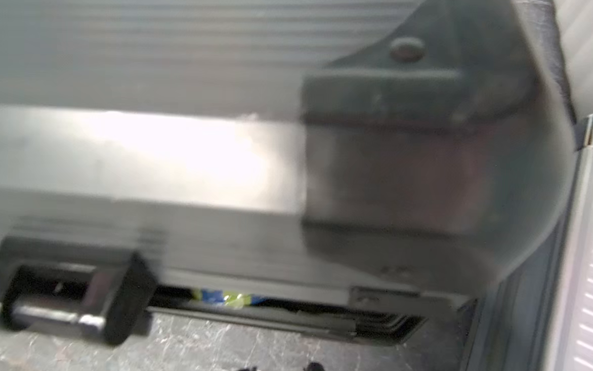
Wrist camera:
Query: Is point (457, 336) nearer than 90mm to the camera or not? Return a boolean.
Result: False
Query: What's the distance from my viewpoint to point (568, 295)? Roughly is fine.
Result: 119mm.
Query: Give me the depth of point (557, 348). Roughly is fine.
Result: 112mm.
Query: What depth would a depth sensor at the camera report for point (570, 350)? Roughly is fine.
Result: 112mm.
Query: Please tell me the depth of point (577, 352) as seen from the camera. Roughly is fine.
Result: 112mm.
